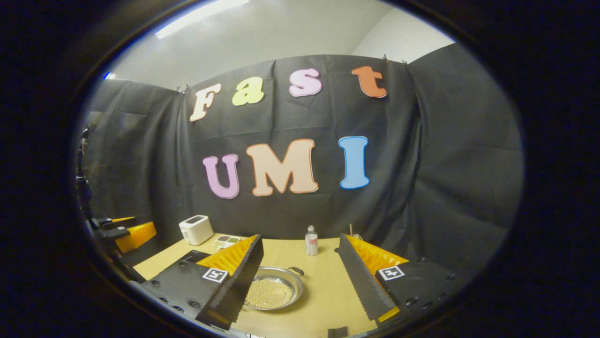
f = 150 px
Input: What distance separates point <401, 116> from the camera?
Output: 66.9 cm
Input: At what distance from the camera does point <303, 178> appear?
Output: 79.0 cm
Input: What's the camera depth reading for point <403, 86>?
Output: 63.0 cm
Input: Say the depth of point <342, 199>.
Output: 79.2 cm
